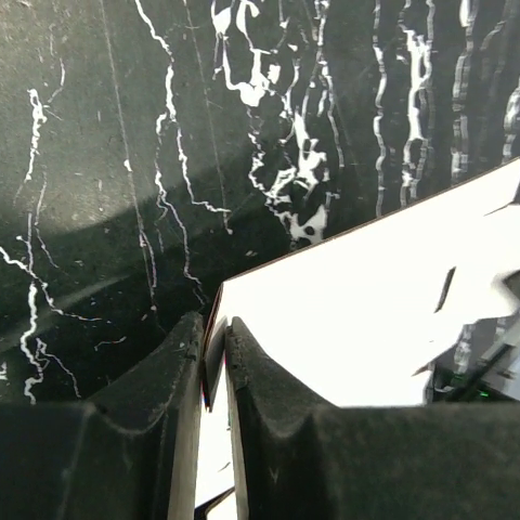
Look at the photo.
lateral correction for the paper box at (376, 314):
7.1 cm right
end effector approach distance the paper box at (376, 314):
3.3 cm
